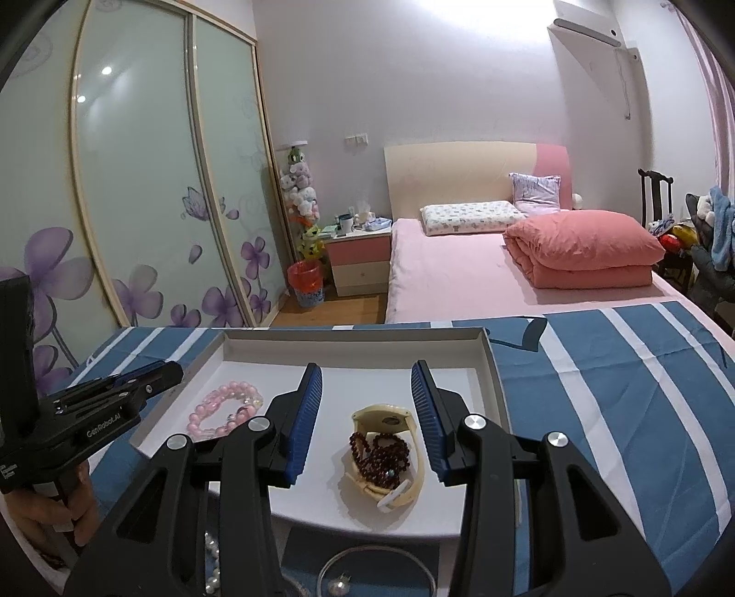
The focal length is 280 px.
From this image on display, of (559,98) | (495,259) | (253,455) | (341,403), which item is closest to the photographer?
(253,455)

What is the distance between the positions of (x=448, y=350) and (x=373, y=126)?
2.009 metres

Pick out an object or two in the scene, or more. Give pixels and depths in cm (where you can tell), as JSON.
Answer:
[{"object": "small pendant", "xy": [339, 582]}, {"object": "dark red bead bracelet", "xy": [380, 457]}, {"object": "shallow white tray", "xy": [491, 366], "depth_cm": 23.5}, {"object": "cream watch", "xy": [390, 419], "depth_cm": 19.9}, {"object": "pink bead bracelet", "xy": [220, 406]}, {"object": "pearl strand", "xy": [213, 548]}]

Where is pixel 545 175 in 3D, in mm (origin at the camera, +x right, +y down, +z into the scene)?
(1339, -922, 1681)

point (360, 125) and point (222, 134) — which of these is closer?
point (222, 134)

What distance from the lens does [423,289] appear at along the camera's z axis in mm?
1095

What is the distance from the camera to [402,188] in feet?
6.342

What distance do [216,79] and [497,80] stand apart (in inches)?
77.07

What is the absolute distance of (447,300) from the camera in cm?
100.1

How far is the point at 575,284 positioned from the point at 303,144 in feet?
6.241

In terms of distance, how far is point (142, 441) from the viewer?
18.6 cm

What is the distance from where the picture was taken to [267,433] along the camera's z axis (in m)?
0.073

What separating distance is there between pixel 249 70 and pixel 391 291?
2.021m

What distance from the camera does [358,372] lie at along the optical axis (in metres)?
0.293

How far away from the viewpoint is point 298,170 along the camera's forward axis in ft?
6.011

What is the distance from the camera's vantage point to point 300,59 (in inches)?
62.36

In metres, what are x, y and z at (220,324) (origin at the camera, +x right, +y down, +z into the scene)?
(-0.800, 0.145, 1.405)

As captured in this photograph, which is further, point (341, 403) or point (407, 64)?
point (407, 64)
